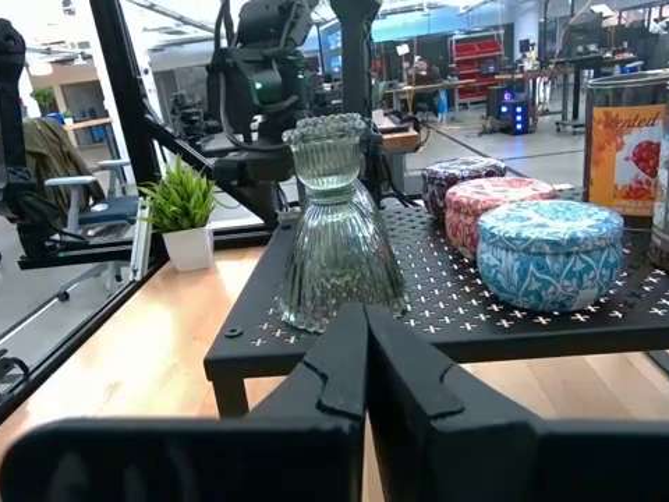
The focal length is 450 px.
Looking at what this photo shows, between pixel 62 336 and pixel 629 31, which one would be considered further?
pixel 629 31

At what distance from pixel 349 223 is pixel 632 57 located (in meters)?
4.250

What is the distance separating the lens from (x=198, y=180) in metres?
0.666

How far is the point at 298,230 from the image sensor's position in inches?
8.75

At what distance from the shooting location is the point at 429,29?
12.109ft

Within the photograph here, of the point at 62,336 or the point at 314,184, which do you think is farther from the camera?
the point at 62,336

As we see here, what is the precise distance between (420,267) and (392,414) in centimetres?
19.5

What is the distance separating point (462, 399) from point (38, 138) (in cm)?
276.1

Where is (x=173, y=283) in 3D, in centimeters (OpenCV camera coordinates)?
(-23.2, 4.7, 64.6)

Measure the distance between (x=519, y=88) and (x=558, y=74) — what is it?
1.009 ft

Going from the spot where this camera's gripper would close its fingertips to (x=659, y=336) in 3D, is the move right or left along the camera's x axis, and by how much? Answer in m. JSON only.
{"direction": "right", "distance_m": 0.122}

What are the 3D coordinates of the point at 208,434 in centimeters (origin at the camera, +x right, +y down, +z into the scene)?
(-0.9, 1.4, 3.4)

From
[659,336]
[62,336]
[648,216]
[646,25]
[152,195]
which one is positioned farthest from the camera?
[646,25]

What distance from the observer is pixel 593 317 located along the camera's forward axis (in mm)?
194

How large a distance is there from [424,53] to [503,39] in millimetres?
645

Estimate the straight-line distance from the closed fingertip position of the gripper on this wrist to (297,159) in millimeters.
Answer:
120

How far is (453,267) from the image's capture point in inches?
10.34

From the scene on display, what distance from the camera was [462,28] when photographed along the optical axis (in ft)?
12.091

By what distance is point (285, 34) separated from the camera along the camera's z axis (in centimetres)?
48.8

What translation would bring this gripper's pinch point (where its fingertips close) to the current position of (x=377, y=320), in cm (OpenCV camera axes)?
(0.1, -0.4, -1.4)

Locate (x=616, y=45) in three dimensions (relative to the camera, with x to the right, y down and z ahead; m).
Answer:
(2.185, -1.592, 3.524)

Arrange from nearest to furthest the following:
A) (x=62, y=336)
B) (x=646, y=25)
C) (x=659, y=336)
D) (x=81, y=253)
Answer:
1. (x=659, y=336)
2. (x=62, y=336)
3. (x=81, y=253)
4. (x=646, y=25)

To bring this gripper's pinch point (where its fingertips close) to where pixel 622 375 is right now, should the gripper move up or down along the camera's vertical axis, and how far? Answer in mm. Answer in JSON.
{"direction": "down", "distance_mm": 80}

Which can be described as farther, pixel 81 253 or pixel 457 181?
pixel 81 253

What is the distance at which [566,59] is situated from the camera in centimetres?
367.6

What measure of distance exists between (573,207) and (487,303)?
0.061 m

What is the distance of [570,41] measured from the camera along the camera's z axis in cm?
362.5
